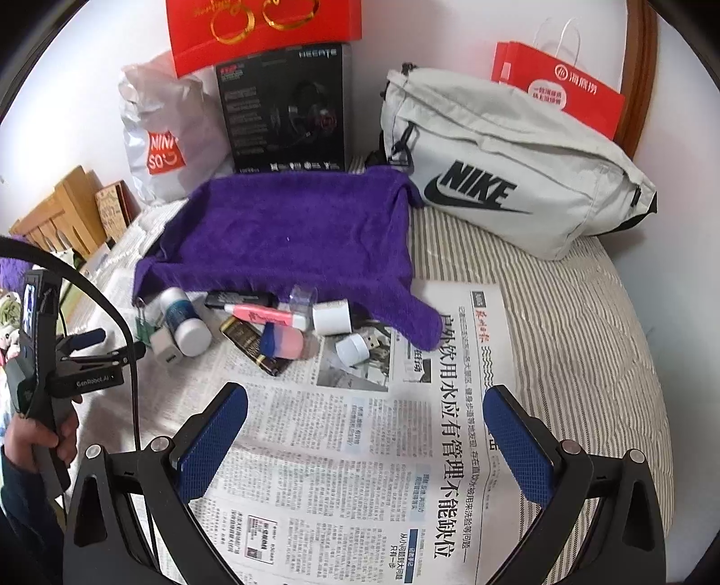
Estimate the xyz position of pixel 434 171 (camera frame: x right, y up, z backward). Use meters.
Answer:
(0.088, 0.172, -0.317)

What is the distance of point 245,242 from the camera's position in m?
0.326

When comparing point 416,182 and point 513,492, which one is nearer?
point 513,492

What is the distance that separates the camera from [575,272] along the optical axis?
30.9 cm

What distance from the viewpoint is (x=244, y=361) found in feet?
0.772

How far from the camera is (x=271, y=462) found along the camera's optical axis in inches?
7.02

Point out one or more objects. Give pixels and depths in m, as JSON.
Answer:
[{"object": "newspaper", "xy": [360, 450], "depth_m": 0.187}, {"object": "white cylinder", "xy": [332, 317], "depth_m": 0.235}, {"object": "bed", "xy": [562, 324], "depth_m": 0.259}, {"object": "purple towel", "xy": [292, 234], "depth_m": 0.332}, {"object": "white charger plug", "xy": [166, 349], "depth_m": 0.213}, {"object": "blue-and-white bottle", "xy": [185, 321], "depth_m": 0.220}]

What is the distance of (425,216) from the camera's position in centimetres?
36.6

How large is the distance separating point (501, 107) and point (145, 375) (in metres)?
0.527

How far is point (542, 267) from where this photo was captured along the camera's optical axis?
1.036 ft

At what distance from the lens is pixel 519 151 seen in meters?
0.256

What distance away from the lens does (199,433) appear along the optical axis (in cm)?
6.9

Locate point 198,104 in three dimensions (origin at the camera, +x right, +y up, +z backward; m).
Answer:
(-0.280, 0.338, -0.306)

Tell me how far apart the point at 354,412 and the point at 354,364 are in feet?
0.144

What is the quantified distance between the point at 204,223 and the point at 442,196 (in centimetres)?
35.0

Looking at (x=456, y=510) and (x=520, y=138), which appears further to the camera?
(x=520, y=138)

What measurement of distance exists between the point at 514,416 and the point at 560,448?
2.3 centimetres

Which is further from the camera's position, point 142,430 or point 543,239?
point 543,239
